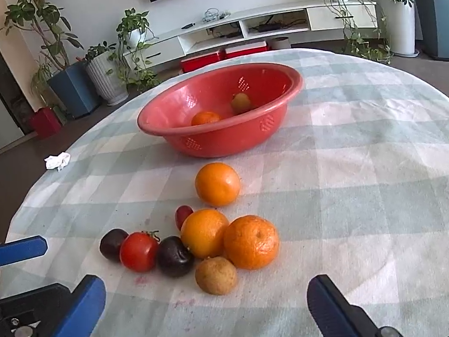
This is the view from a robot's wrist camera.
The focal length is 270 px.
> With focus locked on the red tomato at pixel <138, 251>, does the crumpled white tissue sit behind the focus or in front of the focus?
behind the focus
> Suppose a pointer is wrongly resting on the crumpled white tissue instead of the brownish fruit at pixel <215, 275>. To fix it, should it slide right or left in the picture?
right
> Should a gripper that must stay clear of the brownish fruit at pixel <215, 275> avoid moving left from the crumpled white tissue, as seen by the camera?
no
